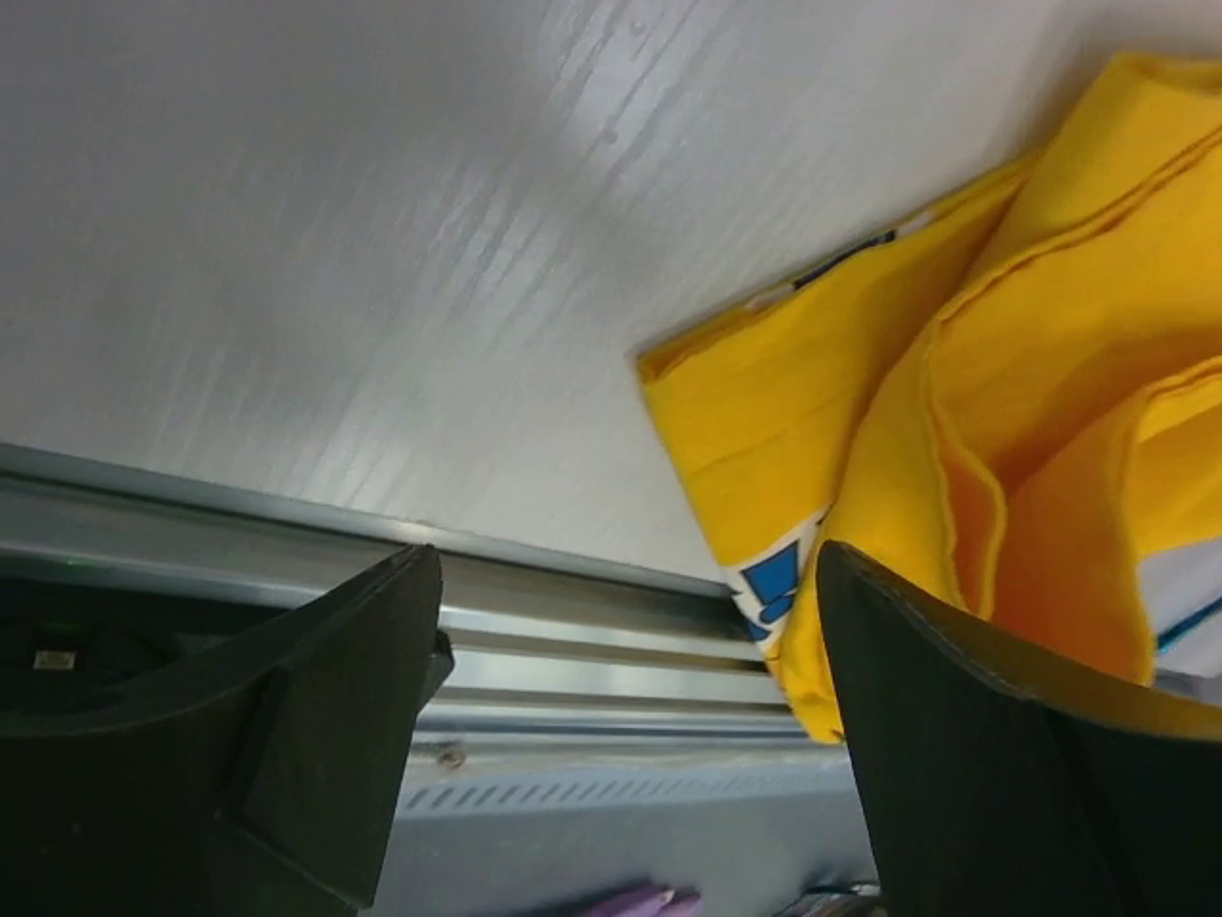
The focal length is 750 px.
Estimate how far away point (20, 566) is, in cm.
15.8
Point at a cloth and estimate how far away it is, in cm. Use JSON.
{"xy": [978, 400], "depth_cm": 21.3}
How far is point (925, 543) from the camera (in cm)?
19.3
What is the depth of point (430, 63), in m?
0.12
